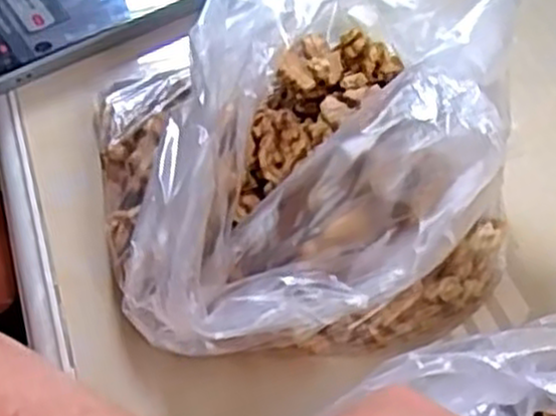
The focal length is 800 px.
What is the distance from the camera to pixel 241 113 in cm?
28.6

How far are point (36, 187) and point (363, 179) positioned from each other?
14.7 centimetres

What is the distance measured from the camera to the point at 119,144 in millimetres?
322

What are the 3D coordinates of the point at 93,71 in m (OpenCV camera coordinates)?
(-0.090, -0.066, 0.383)

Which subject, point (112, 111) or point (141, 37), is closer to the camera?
point (112, 111)

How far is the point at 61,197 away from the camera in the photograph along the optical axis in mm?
335

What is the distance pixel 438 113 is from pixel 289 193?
0.059 m

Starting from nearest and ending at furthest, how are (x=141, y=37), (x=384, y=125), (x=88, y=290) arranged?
(x=384, y=125)
(x=88, y=290)
(x=141, y=37)

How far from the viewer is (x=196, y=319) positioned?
0.805 ft

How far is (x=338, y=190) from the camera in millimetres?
282

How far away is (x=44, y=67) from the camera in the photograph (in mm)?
372

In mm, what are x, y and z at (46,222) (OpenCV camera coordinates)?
(-96, 6, 331)

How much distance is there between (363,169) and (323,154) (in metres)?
0.015

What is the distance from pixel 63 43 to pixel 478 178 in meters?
0.206

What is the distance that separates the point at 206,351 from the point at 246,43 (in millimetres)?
110

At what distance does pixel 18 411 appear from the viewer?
23.8 cm

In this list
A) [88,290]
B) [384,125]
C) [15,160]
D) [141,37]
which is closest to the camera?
[384,125]

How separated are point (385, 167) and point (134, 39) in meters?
0.171

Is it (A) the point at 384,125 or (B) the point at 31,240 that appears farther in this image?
(B) the point at 31,240

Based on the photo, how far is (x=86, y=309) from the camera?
30.9 centimetres

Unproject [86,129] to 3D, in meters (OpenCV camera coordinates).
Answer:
(-0.086, -0.035, 0.354)

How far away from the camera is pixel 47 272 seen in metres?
0.320

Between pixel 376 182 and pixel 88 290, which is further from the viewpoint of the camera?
pixel 88 290
